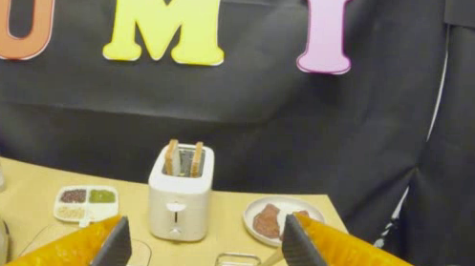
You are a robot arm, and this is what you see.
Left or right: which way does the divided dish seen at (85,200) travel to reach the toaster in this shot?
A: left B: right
B: right
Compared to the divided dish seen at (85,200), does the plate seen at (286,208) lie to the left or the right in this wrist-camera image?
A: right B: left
A: right
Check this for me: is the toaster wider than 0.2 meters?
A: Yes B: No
B: No
